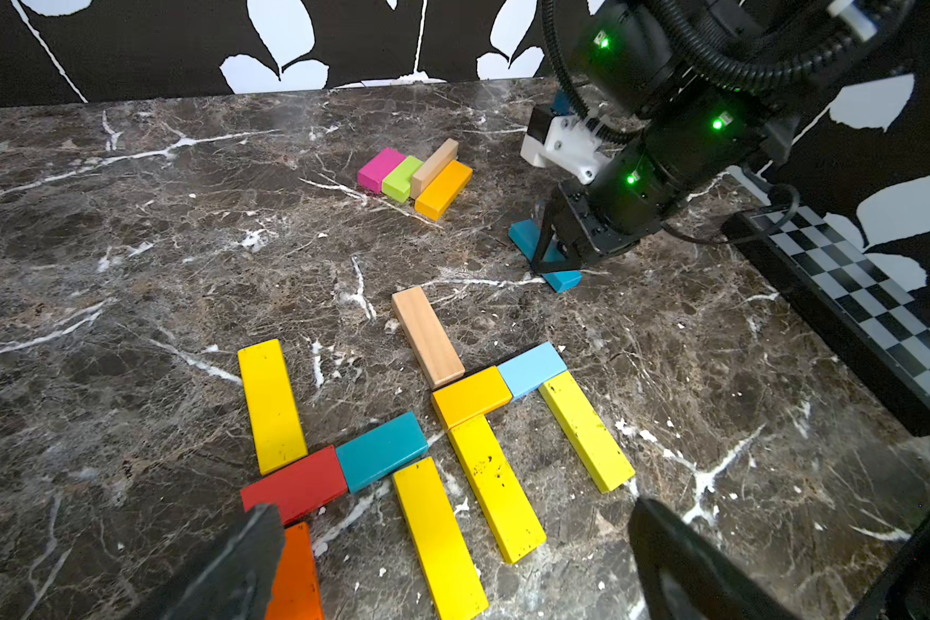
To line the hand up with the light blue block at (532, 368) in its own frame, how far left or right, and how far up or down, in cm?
Right: 7.1 cm / down: 9.4 cm.
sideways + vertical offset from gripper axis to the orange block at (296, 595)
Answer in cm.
Left: 8.8 cm / down: 14.0 cm.
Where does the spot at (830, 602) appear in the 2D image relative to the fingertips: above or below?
Below.
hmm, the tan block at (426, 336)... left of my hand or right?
Left.
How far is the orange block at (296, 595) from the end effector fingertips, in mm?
174 mm.
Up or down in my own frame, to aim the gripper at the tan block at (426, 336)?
Down.
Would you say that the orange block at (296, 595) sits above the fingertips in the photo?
No.
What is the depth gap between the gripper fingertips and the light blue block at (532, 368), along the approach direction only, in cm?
19.6 cm.
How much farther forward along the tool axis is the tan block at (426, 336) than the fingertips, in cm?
20.6 cm.
